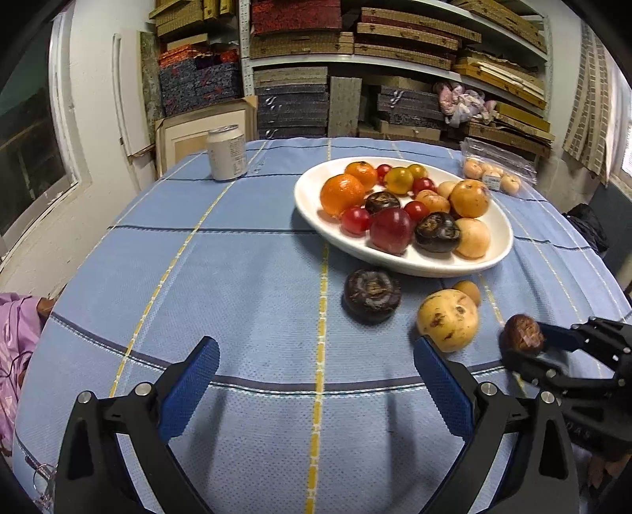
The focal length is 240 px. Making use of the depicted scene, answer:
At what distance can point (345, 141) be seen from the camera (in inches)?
20.92

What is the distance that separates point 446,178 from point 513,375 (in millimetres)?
290

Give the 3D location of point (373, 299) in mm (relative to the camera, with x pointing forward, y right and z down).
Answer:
(165, 39, 21)

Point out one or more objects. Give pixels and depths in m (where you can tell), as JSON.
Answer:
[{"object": "dark purple fruit", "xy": [371, 295], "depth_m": 0.167}, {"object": "white plate", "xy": [311, 185], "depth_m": 0.280}, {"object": "white can", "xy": [227, 152], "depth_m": 0.340}, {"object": "yellow pear-like fruit", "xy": [448, 320], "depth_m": 0.132}, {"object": "purple cloth", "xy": [15, 339]}, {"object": "small orange fruit", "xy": [467, 290]}]

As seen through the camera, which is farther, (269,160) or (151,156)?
(151,156)

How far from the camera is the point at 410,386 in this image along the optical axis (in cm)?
13.7

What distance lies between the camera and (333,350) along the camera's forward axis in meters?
0.158

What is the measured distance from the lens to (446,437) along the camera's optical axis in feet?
0.355

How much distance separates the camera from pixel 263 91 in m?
1.035

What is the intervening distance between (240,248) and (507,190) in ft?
1.651

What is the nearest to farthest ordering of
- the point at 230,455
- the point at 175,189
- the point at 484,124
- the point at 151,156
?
the point at 230,455 < the point at 175,189 < the point at 484,124 < the point at 151,156

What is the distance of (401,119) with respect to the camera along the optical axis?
108.1 cm

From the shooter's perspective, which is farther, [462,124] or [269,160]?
[462,124]

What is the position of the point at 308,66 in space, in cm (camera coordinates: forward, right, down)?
(96.7, -4.7, -108.7)

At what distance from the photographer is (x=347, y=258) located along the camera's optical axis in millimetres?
226

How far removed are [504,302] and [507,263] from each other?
6.7cm

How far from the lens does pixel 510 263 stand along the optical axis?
0.218 m

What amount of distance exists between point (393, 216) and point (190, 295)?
191 mm
